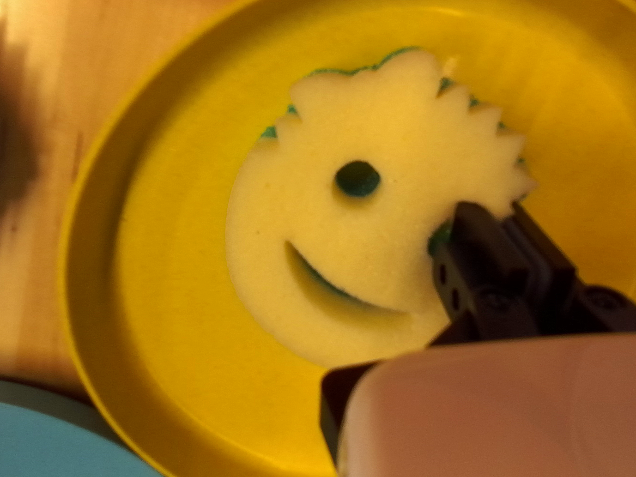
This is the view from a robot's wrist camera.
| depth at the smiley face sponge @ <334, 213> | 15.5 centimeters |
